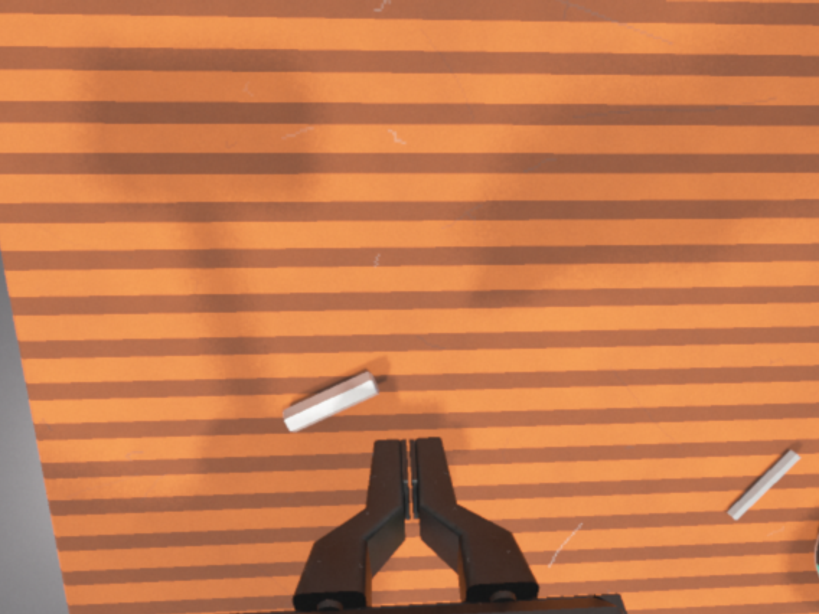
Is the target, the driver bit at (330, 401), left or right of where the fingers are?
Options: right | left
left
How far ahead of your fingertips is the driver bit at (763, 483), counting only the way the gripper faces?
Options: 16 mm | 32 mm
32 mm
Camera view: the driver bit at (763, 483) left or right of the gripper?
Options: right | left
right
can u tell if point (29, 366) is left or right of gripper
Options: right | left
left
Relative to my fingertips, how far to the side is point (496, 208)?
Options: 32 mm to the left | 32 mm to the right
32 mm to the right
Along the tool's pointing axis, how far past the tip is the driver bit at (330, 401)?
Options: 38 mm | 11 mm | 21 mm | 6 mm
38 mm
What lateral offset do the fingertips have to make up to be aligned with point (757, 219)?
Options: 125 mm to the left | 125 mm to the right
125 mm to the right
